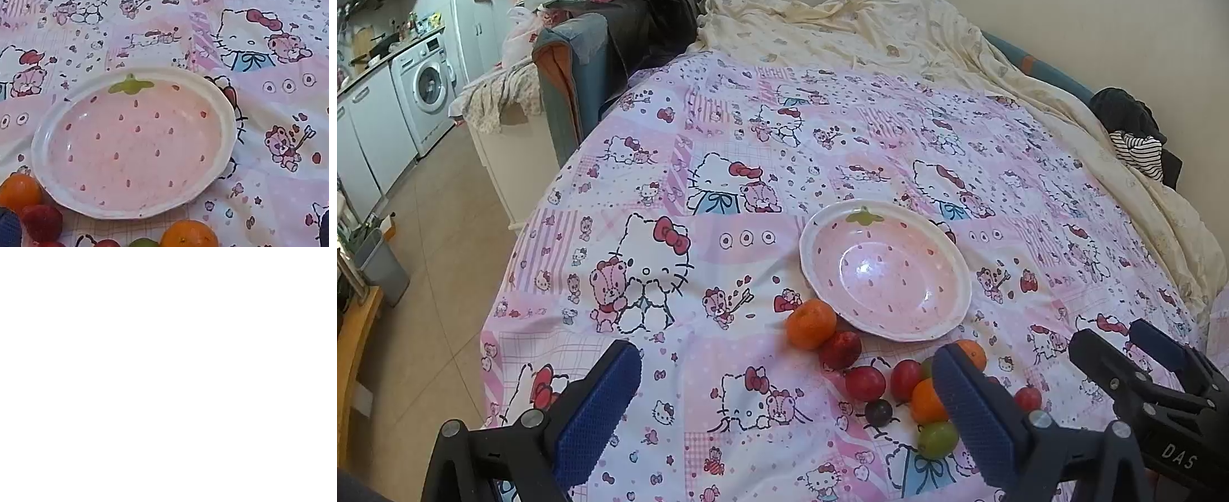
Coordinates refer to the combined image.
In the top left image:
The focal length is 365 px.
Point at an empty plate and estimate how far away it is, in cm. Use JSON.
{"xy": [221, 150], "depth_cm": 32.5}
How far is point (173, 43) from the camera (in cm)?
47.2
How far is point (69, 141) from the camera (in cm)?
37.3
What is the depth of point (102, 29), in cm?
52.6
